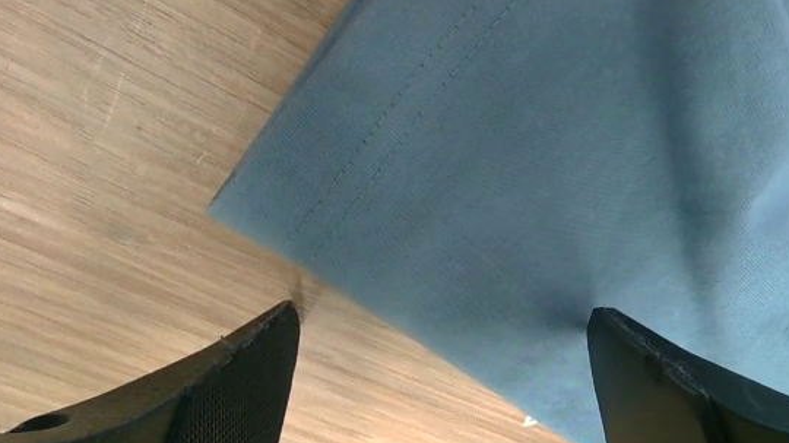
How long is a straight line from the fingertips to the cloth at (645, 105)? Something like 7.2 cm.
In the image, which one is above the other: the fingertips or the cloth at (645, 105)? In the image, the cloth at (645, 105) is above the fingertips.
